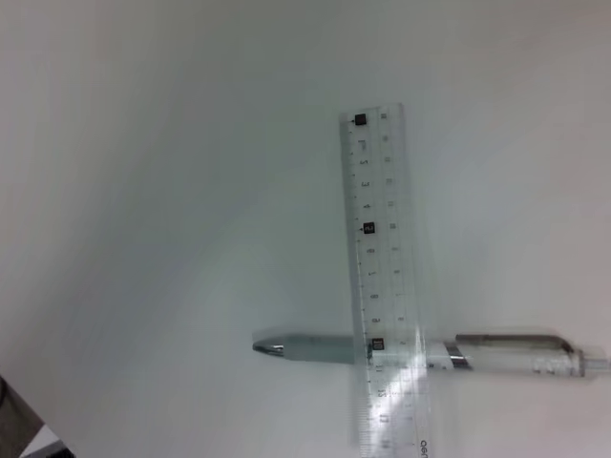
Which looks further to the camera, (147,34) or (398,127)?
(147,34)

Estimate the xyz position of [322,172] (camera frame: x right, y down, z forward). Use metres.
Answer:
(0.005, -0.027, 0.265)

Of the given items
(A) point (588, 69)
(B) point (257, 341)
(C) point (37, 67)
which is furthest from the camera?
(C) point (37, 67)

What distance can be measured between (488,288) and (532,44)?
0.343 ft

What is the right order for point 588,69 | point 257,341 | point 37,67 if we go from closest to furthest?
point 588,69, point 257,341, point 37,67

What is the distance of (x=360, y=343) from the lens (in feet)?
0.83

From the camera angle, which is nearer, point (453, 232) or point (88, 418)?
point (453, 232)

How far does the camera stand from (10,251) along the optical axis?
1.003 feet

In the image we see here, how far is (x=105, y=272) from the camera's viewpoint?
29.1cm

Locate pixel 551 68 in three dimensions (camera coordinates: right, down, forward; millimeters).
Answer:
(100, -68, 243)

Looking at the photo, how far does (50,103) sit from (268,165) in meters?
0.12

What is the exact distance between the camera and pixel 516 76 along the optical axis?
24.7 centimetres

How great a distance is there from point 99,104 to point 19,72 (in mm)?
52

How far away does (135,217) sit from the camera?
0.945 ft

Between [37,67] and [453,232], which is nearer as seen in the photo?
[453,232]

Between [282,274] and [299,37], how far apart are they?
0.364 ft

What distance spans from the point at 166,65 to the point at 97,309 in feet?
0.41

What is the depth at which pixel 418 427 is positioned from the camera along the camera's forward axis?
248mm

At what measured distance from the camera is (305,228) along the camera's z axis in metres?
0.27

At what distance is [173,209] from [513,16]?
0.580ft

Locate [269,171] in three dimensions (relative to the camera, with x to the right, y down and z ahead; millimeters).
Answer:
(-20, -28, 271)

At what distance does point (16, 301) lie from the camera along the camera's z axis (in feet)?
1.00

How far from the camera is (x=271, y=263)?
0.27m
